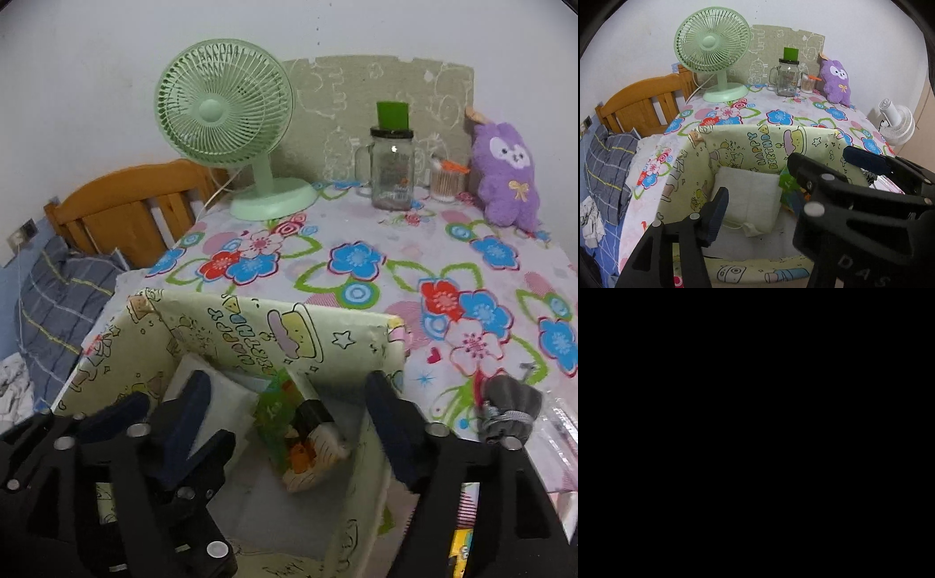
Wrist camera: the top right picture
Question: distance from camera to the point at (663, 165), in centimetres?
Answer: 23.6 cm

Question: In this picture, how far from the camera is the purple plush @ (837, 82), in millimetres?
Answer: 424 mm

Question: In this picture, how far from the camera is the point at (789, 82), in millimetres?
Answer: 420 mm

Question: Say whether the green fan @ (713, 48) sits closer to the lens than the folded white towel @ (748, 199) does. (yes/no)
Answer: no

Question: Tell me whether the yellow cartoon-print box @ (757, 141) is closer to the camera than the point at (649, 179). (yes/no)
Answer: yes

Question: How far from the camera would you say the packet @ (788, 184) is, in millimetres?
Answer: 167 mm

